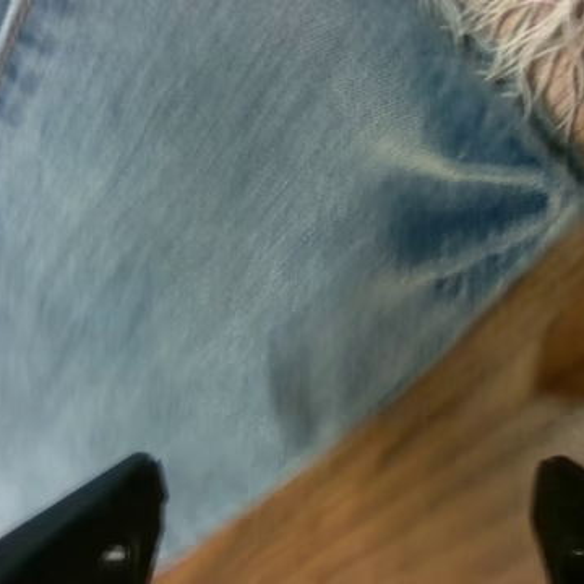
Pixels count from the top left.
how do i move the hand so it points straight at the jeans at pixel (227, 197), left/right and up/down
1: 29 millimeters to the right / 39 millimeters down 2: 29 millimeters to the left / 39 millimeters down 3: 29 millimeters to the right / 39 millimeters up 4: 29 millimeters to the left / 39 millimeters up
4
What advance is still needed to bring the fingertips level with the jeans at pixel (227, 197)?
1: 25 millimeters 2: 72 millimeters 3: 51 millimeters 4: 36 millimeters
3
